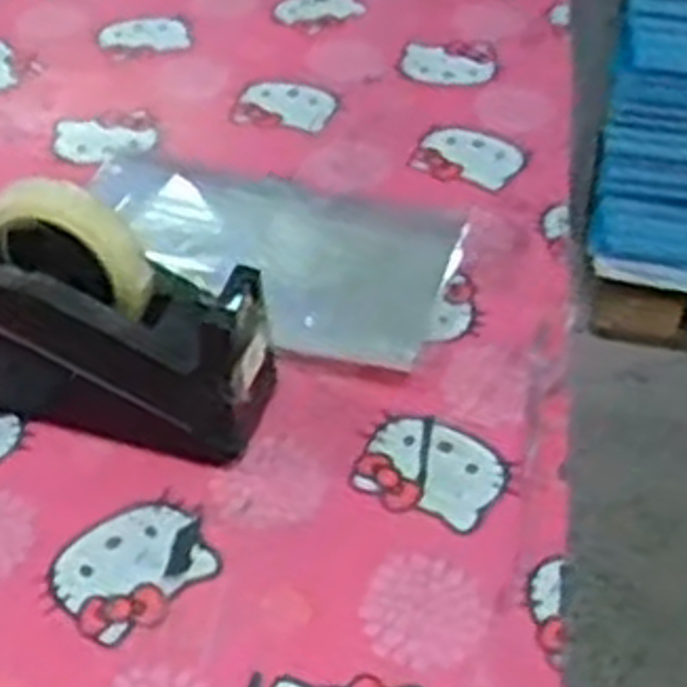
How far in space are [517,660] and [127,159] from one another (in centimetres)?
48.0

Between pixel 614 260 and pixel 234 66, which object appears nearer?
pixel 234 66

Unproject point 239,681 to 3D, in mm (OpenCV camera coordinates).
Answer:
(-50, 159, 645)

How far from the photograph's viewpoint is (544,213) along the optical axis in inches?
36.28

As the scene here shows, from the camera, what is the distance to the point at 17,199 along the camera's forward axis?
0.709m

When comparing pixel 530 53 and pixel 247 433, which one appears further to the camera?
pixel 530 53

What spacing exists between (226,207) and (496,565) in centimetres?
33.4

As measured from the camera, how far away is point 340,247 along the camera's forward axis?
2.911 ft

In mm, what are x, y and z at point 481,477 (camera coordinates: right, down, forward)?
(74, 72, 741)

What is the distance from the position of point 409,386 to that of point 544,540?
0.128 m

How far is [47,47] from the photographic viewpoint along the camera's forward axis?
111.4 cm

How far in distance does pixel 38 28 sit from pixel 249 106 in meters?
0.238

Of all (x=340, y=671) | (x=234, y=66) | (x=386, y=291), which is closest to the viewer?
(x=340, y=671)

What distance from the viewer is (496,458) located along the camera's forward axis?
2.471 ft

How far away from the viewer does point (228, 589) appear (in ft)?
2.243

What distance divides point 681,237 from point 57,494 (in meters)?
1.344

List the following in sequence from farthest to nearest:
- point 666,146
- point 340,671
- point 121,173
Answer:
point 666,146 > point 121,173 > point 340,671

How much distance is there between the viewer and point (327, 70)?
1058mm

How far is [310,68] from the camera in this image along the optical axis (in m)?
1.059

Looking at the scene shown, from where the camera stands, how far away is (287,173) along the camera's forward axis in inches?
39.39

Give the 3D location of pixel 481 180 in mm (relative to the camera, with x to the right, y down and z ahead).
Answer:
(97, -116, 954)

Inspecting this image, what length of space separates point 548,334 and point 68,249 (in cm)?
30.8

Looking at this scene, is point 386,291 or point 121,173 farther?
point 121,173
